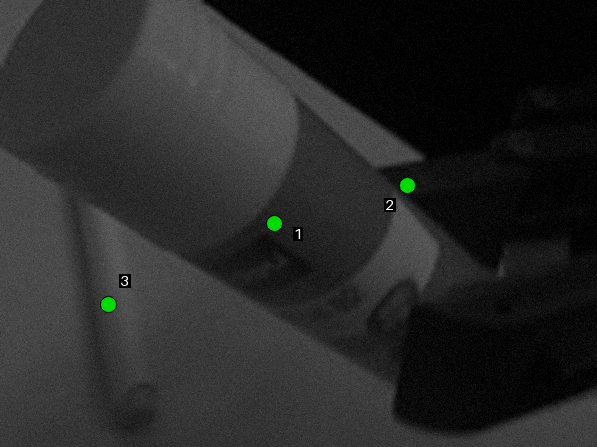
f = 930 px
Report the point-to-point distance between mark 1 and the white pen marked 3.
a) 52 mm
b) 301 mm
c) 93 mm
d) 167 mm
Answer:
d
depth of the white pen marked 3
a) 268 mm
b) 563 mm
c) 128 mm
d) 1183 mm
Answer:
a
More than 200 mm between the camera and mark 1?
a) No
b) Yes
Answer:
a
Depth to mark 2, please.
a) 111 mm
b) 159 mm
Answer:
b
